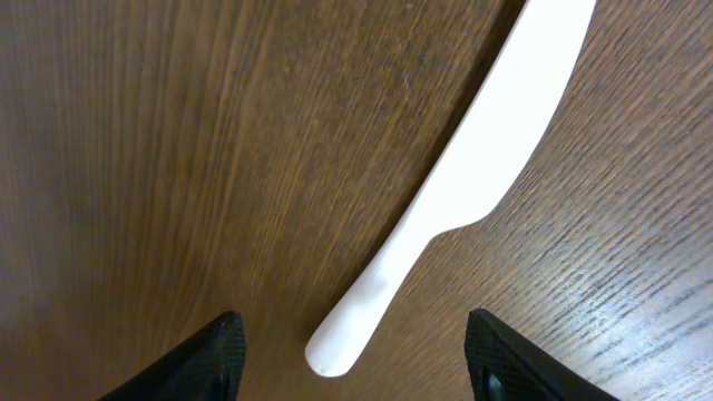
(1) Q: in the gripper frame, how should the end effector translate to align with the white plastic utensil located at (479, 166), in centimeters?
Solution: right: 3.7 / up: 3.4
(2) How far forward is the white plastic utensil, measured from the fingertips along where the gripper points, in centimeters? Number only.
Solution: 3.1
